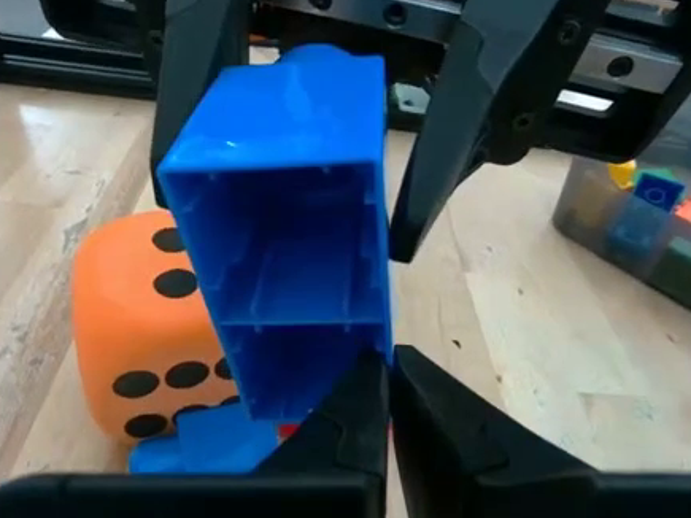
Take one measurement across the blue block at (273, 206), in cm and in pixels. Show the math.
Real size ~ 7.5 cm
Edges: (270, 65), (278, 419)
Size in the image = sqrt((278 - 270)**2 + (419 - 65)**2) = 354 px
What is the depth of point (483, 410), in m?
0.073
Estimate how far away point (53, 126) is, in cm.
43.2
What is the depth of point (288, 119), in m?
0.086
